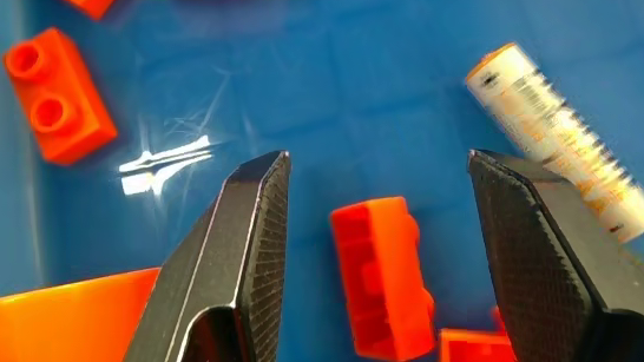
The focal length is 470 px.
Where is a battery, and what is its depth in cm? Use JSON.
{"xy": [506, 83], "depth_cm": 11.3}
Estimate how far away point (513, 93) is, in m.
0.112
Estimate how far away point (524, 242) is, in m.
0.077
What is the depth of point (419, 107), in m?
0.126
